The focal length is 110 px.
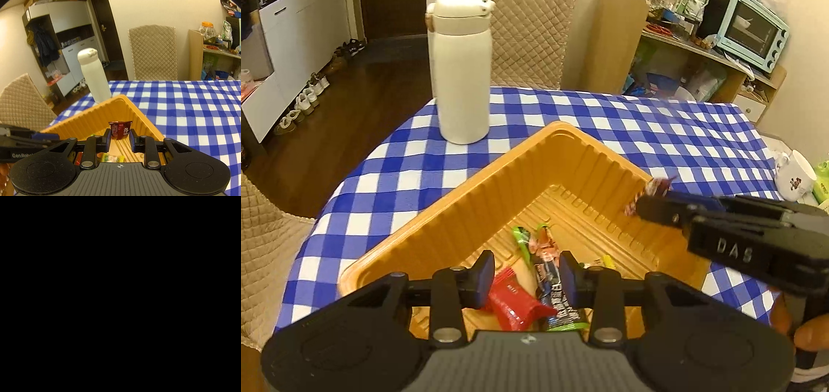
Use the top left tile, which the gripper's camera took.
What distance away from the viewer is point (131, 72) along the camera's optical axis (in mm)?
1305

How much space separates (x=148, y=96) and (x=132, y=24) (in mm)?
951

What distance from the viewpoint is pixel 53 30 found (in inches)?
56.38

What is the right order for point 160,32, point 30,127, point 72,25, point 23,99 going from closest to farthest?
point 23,99 < point 30,127 < point 160,32 < point 72,25

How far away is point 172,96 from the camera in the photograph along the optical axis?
33.3cm

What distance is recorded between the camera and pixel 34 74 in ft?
5.190

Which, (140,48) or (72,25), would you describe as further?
(72,25)

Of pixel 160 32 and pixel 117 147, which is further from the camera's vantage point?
pixel 160 32

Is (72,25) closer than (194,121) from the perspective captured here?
No

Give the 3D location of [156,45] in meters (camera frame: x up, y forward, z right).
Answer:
(0.520, 0.855, 0.323)

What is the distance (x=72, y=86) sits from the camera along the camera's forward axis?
2.110 meters

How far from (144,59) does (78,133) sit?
0.914m

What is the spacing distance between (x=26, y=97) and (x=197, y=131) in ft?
3.240

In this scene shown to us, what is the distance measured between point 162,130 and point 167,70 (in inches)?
34.02

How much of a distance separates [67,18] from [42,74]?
4.144 ft

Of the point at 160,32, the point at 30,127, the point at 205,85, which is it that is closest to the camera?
the point at 205,85

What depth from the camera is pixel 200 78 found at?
705 millimetres

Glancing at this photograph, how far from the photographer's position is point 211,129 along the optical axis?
20.7 cm

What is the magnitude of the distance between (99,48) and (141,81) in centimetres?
276.3

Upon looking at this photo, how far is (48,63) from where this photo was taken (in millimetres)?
1687

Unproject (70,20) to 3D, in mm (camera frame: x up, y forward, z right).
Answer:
(1757, 1708, -1030)

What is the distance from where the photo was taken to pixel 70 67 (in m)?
1.998

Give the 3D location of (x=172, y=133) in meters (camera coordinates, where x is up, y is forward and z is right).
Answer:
(-0.070, 0.238, 0.122)
